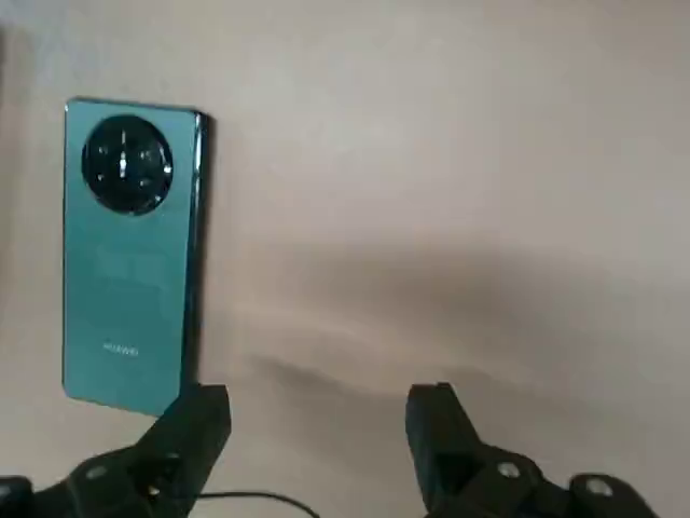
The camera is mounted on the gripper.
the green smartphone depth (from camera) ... 0.194 m.
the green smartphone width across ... 0.070 m.
